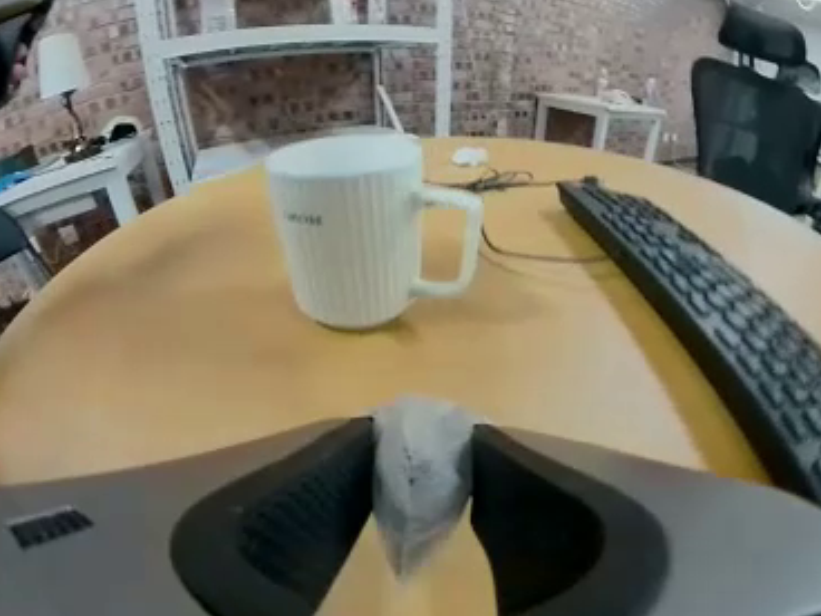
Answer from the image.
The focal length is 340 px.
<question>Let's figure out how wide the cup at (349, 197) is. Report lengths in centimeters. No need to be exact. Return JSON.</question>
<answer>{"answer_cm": 11}</answer>
